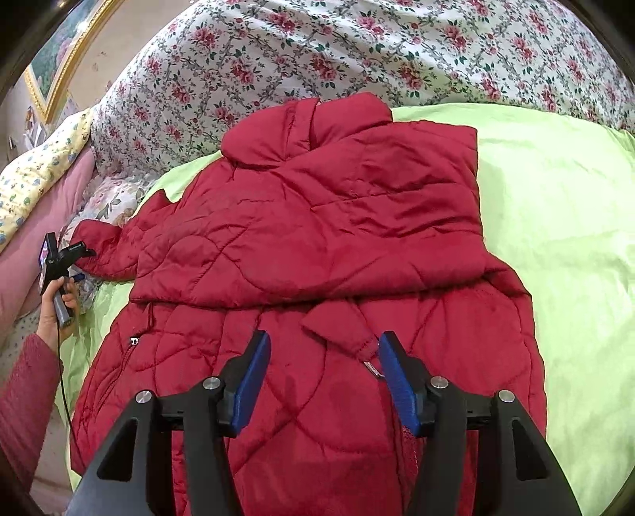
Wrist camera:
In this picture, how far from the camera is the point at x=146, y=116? ~37.5 cm
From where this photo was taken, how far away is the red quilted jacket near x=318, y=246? ~20.1 cm
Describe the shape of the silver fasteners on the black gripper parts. Small and round
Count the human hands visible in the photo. There is one human hand visible.
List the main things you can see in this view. A red quilted jacket, a light green sheet, floral fabric, pink and yellow bedding, a gold-framed picture, a person's hand holding a black device, and two black grippers with blue tips are in view.
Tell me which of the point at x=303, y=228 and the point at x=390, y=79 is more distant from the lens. The point at x=390, y=79
